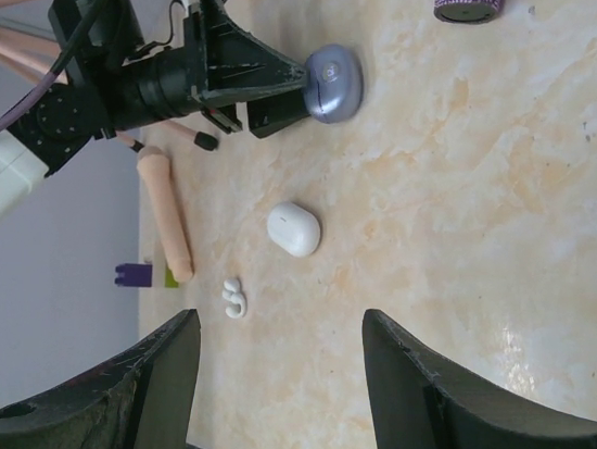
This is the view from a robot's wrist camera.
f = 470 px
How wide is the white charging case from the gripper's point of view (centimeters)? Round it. 4 cm.
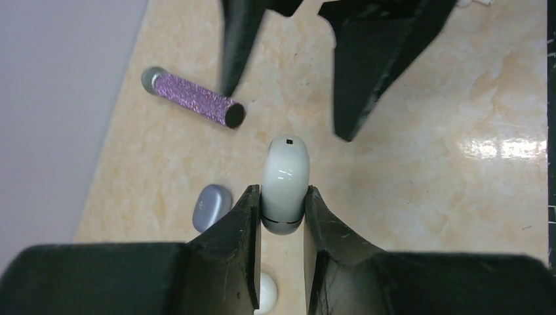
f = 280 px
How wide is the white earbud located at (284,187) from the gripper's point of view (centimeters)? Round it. 2 cm.
